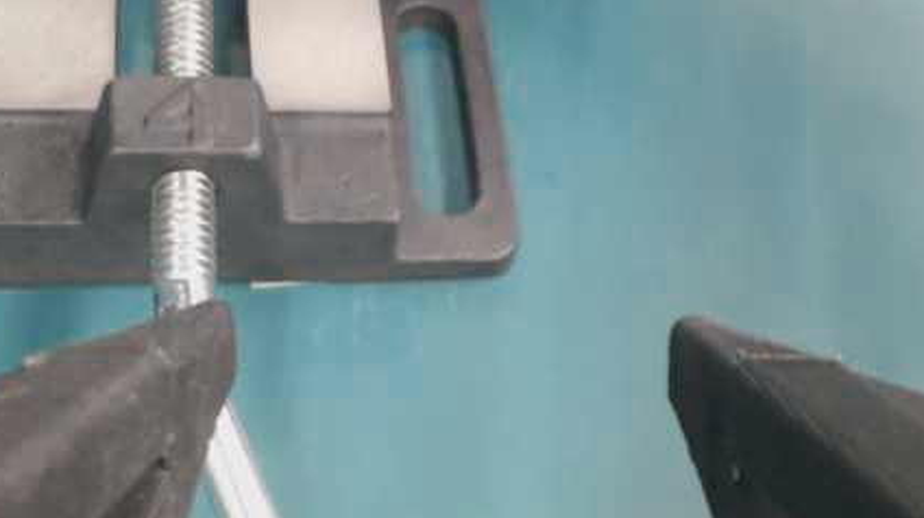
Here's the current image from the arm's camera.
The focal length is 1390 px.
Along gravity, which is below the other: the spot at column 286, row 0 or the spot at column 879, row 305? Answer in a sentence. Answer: The spot at column 879, row 305 is lower.
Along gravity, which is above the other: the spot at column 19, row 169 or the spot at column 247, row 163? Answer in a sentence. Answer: It's the spot at column 247, row 163.
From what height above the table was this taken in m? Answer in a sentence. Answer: It's 0.290 m up.
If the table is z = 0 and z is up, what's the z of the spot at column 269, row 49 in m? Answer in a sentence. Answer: It's 0.026 m up.
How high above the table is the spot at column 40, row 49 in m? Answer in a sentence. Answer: It's 0.027 m up.
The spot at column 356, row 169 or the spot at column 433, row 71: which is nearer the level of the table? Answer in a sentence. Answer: The spot at column 433, row 71 is lower.
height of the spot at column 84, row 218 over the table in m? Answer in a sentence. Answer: It's 0.026 m up.
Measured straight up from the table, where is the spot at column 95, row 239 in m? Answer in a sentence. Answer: It's 0.019 m up.
